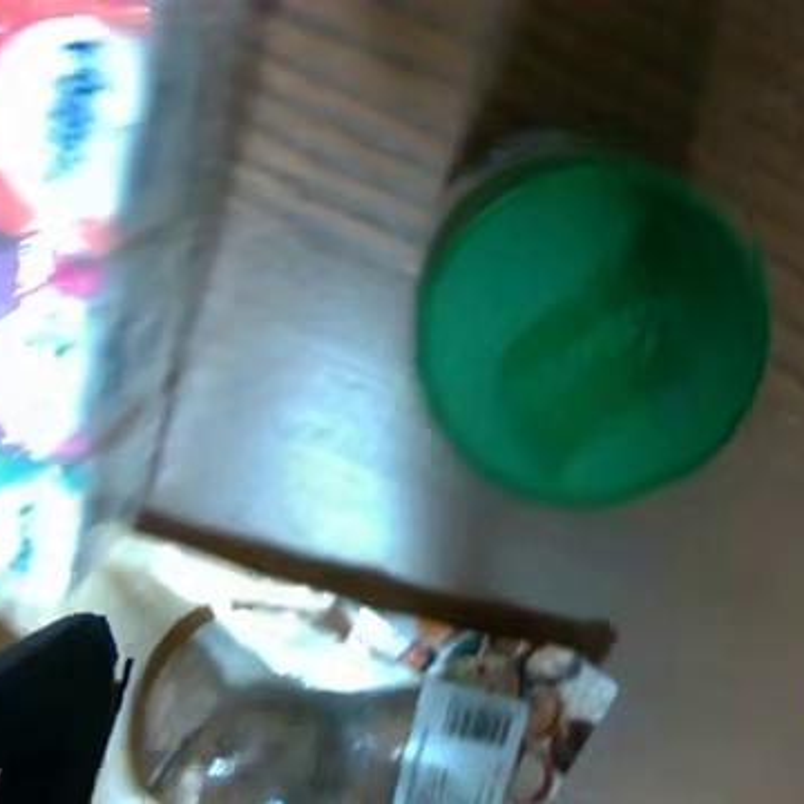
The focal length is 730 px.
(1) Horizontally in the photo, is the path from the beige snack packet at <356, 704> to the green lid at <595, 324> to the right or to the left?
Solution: right
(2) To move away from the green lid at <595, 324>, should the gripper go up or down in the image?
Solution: down
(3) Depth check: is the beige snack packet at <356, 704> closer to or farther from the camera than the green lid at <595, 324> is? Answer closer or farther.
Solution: farther
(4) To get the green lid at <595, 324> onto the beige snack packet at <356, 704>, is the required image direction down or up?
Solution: down
